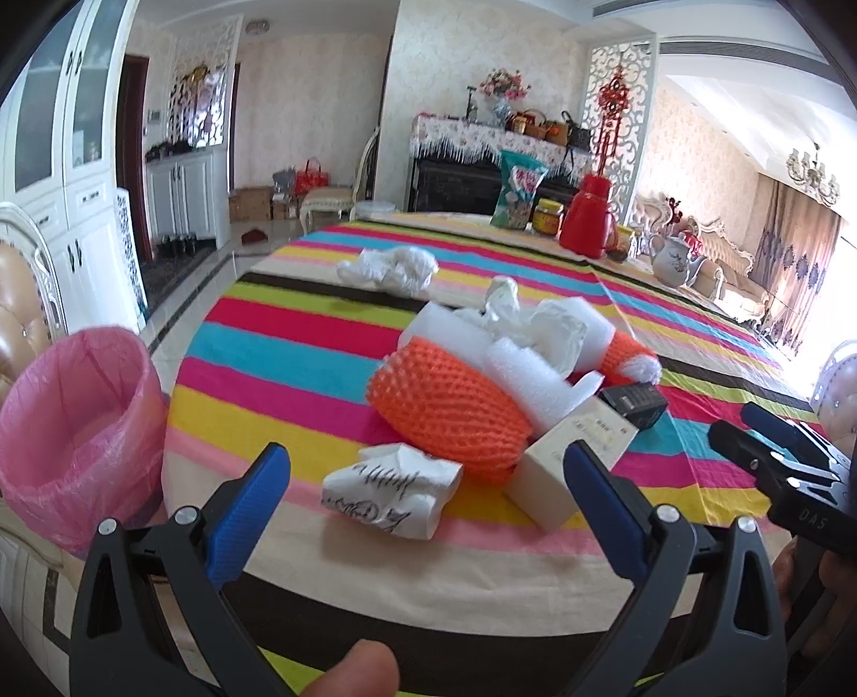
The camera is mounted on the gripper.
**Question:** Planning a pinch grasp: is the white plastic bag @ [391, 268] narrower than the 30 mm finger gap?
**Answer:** No

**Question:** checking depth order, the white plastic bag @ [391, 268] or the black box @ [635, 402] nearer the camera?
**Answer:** The black box

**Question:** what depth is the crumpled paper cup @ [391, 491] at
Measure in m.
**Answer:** 0.169 m

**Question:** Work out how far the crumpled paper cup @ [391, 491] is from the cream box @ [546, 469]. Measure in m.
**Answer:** 0.093 m

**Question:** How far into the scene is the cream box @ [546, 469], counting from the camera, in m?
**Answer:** 0.184 m

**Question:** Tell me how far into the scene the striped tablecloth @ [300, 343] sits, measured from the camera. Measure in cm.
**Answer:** 33.7 cm

